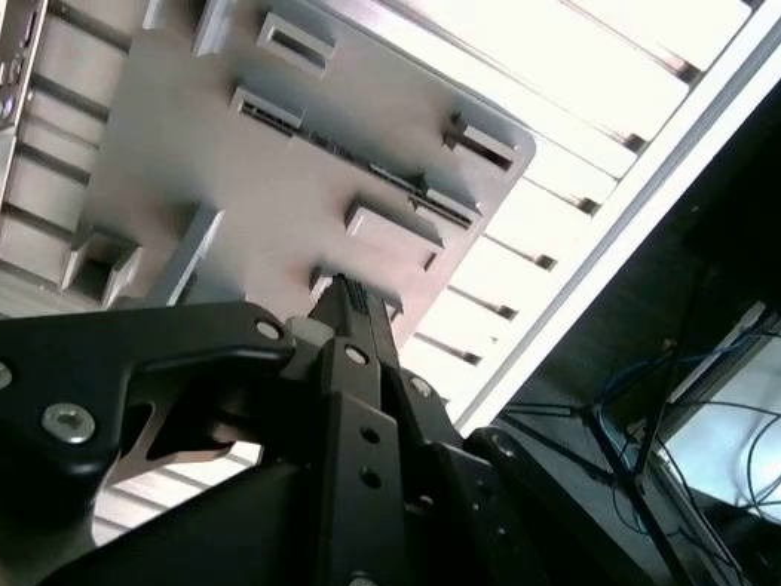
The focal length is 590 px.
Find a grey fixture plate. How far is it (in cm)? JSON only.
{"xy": [181, 149], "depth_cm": 32.7}
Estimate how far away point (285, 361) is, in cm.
11.8
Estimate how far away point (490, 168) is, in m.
0.31
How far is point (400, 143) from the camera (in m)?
0.32
